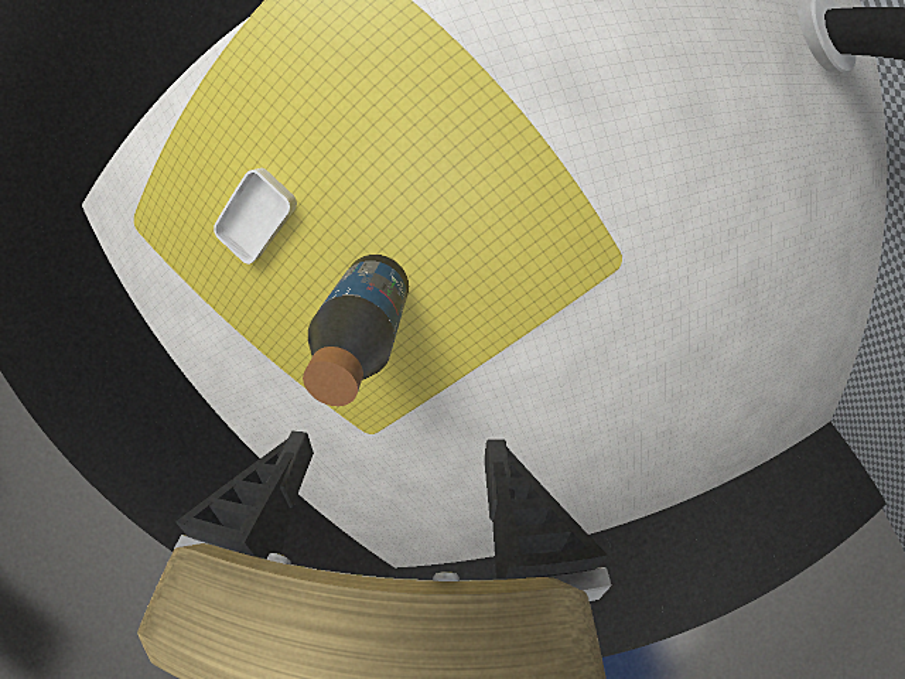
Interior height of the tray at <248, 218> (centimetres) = 1 centimetre
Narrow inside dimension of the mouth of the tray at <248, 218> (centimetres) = 4 centimetres
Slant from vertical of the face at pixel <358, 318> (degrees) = 28°
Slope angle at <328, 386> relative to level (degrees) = 0°
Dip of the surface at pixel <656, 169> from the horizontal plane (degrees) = 0°
